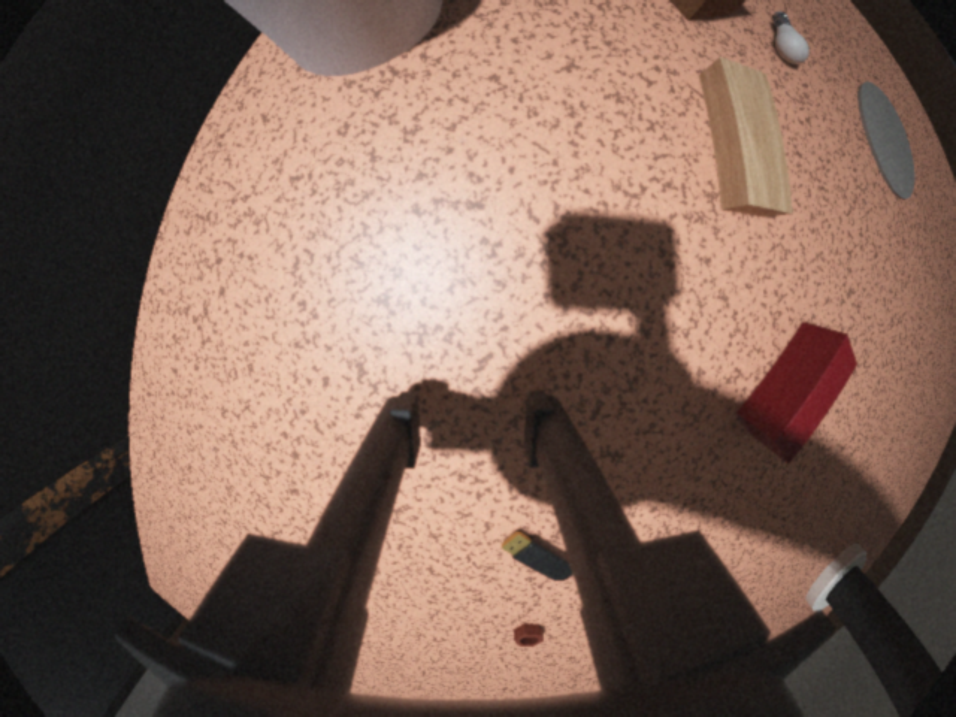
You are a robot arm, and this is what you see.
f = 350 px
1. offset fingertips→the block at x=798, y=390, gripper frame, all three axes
right by 6.1 inches, up by 0.6 inches, back by 0.8 inches
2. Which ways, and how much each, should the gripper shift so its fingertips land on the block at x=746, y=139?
right by 4.6 inches, up by 4.9 inches, back by 0.4 inches
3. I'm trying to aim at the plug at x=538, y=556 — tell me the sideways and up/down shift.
right by 1.4 inches, down by 3.4 inches
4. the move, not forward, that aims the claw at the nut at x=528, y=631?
right by 1.5 inches, down by 6.8 inches
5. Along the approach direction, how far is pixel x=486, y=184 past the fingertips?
~0.7 inches
